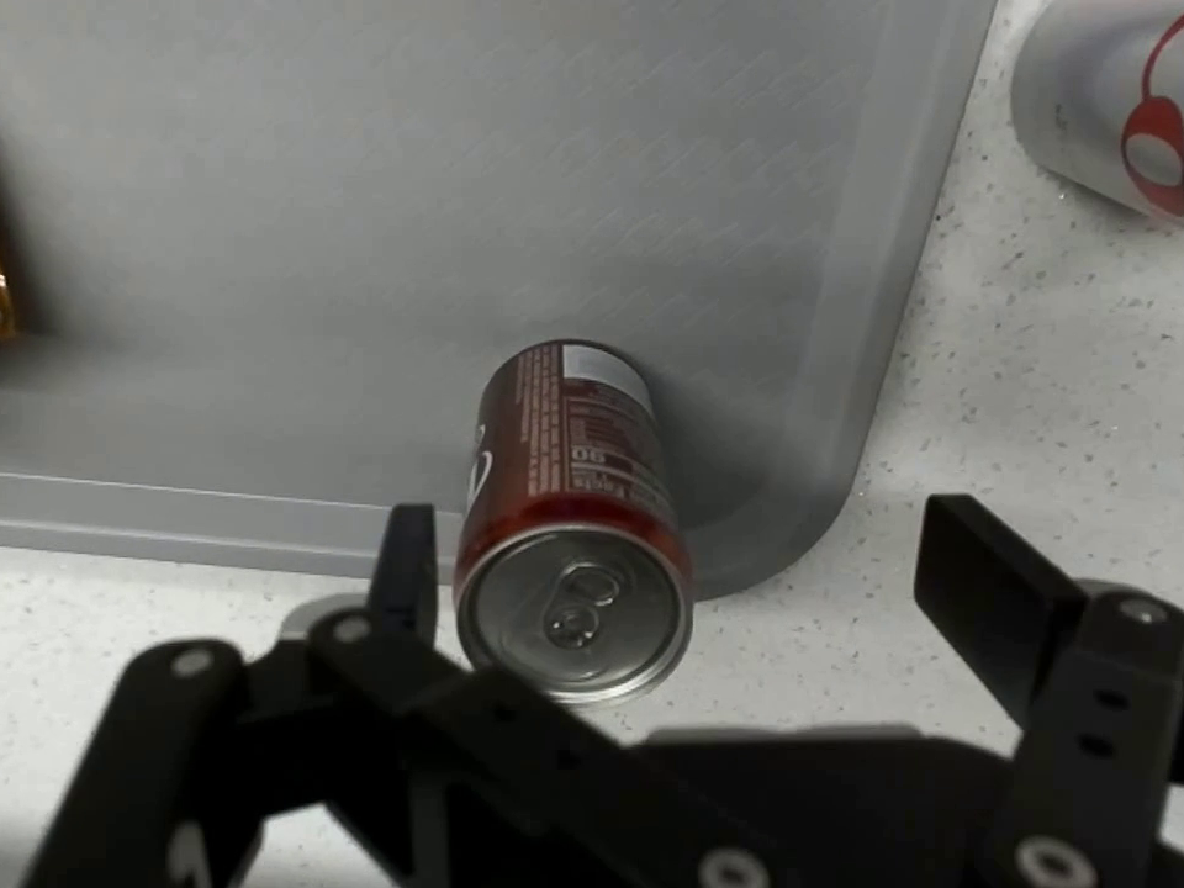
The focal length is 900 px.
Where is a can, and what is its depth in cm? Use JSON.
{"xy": [569, 493], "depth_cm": 20.2}
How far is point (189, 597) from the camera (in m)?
0.34
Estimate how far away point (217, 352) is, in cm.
29.2
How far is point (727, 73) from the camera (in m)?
0.25
